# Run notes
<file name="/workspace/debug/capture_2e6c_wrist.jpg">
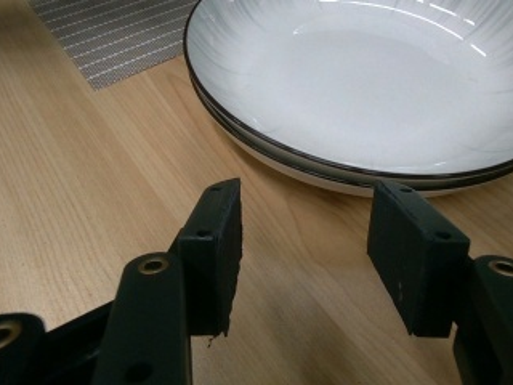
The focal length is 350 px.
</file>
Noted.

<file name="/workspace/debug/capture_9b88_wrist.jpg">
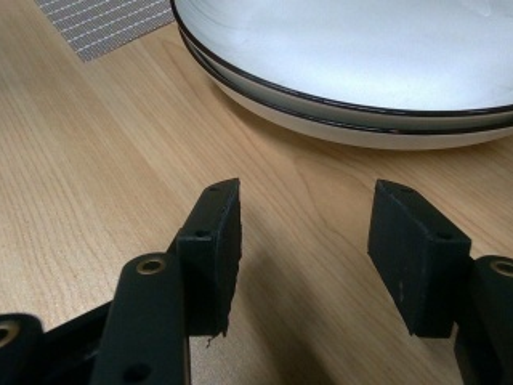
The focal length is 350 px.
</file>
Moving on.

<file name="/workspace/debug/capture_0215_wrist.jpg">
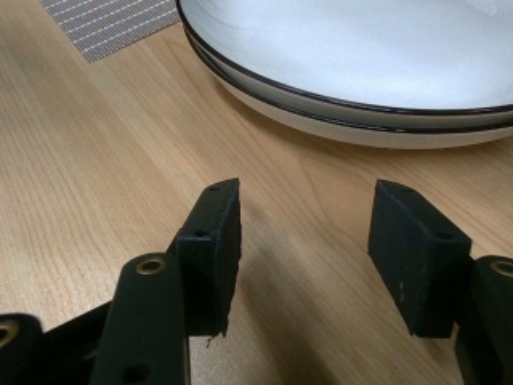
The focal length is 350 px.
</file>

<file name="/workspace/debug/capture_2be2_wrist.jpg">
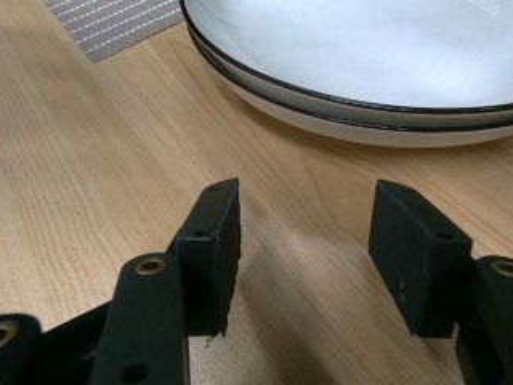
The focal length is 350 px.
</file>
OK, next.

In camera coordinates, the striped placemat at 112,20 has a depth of 21.2 cm.
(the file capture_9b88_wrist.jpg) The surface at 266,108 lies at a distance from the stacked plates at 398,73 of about 7.1 cm.
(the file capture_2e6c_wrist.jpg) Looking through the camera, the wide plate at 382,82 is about 18.7 cm away.
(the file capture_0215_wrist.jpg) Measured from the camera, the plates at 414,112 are 9.2 cm away.
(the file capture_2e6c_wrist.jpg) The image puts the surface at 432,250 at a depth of 6.7 cm.
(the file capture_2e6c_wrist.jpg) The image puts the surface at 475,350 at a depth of 6.3 cm.
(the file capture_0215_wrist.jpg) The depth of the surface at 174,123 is 15.6 cm.
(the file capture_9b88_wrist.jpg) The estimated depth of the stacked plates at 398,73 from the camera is 14.6 cm.
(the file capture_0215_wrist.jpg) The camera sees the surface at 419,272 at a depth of 7.0 cm.
